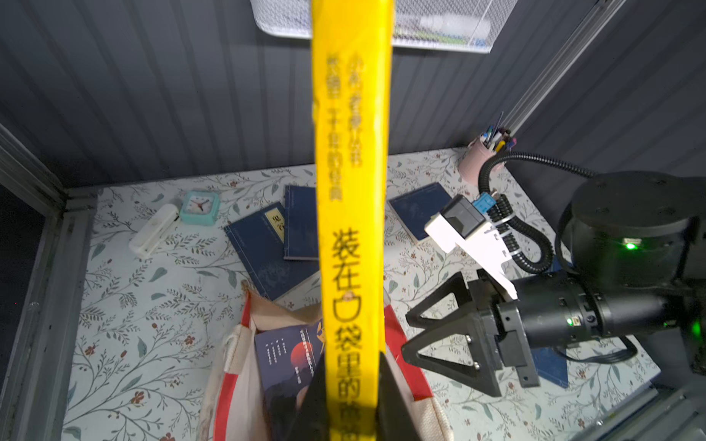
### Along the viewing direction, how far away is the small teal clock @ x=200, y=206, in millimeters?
Maybe 532 mm.

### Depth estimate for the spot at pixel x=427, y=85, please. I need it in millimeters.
Roughly 628 mm from the viewpoint.

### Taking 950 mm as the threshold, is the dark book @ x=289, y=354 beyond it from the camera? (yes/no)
no

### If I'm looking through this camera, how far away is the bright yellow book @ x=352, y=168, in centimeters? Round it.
Its depth is about 5 cm.

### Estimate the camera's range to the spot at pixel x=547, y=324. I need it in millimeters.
Maybe 206 mm.

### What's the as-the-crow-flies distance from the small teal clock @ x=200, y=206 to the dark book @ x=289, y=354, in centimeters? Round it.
Just about 34 cm.

